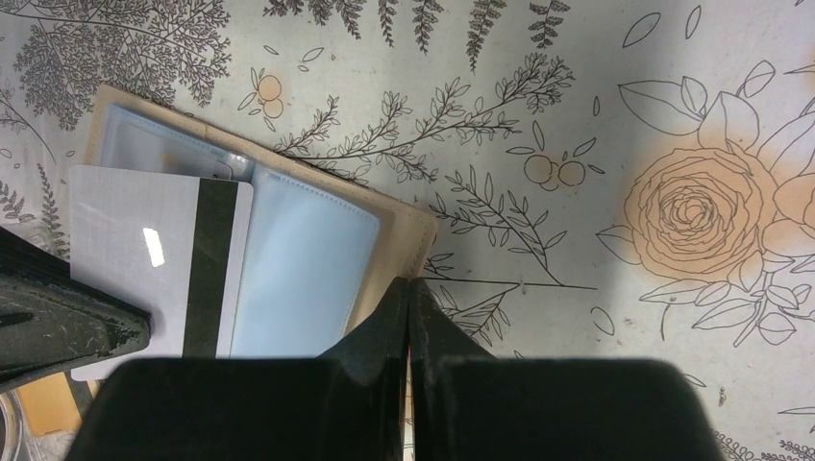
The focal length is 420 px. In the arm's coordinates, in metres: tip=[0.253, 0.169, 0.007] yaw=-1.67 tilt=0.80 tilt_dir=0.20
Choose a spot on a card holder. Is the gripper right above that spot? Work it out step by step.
Card holder: pixel (312, 232)
Spot straight below the gripper: (412, 283)
Gap right in the picture ≈ -0.040 m
Gap up in the picture ≈ 0.018 m
Picture right, in the arm's axes = (cos(yaw), sin(yaw)) = (cos(-1.67), sin(-1.67)) = (-0.099, -0.995)
Picture up, in the arm's axes = (-sin(yaw), cos(yaw)) = (0.995, -0.099)
Move = gap right · picture right + gap up · picture up = -0.040 · (-0.099, -0.995) + 0.018 · (0.995, -0.099) = (0.022, 0.038) m
Goal = tip + move = (0.253, 0.169) + (0.022, 0.038) = (0.275, 0.207) m
Length of the move = √(0.022² + 0.038²) = 0.044 m
Lined up (within 0.02 m)? 0.044 ≥ 0.02, so no
